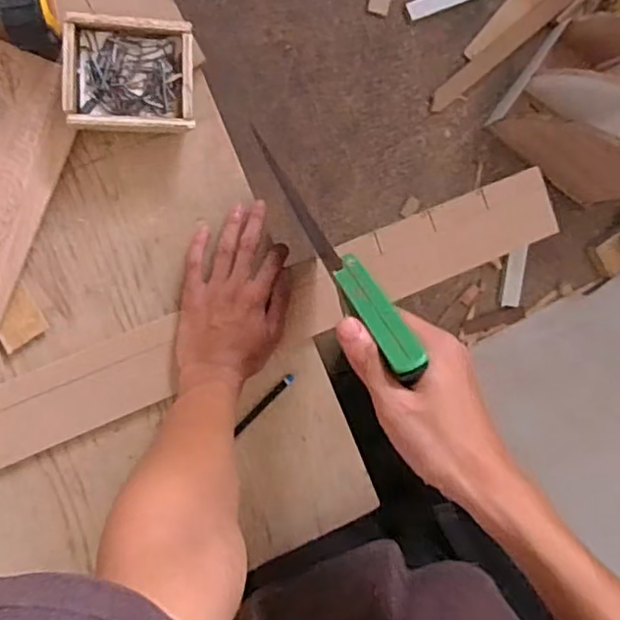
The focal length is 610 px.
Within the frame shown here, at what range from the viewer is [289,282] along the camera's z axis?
23.38 inches

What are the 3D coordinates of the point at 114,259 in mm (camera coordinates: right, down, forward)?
(-187, -53, 575)

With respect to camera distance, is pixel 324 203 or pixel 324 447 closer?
pixel 324 447

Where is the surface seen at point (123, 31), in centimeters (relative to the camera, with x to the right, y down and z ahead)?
(-16.4, -24.7, 50.6)

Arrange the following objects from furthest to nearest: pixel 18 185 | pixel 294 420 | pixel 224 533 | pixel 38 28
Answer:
pixel 294 420 → pixel 18 185 → pixel 38 28 → pixel 224 533

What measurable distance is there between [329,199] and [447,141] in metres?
0.303

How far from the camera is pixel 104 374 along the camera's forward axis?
0.585 m

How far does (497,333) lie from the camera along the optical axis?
4.797 ft

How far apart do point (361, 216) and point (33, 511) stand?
3.179 ft

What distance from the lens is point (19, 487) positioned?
0.583 m

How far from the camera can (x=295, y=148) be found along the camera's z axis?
131.3cm

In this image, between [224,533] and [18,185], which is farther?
[18,185]

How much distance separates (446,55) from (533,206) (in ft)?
2.854

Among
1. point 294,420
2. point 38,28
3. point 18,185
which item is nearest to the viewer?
point 38,28

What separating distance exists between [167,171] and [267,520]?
0.358m

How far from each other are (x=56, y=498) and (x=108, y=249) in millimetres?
239

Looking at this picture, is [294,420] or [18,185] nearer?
[18,185]

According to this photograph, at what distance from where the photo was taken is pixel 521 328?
4.793ft

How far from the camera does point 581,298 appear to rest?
145.0cm

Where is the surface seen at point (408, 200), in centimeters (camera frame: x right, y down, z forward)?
(22.5, -26.2, 138.6)

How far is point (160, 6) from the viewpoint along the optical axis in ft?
1.775

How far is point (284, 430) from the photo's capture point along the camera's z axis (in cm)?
62.3

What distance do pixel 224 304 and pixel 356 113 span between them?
90.3cm
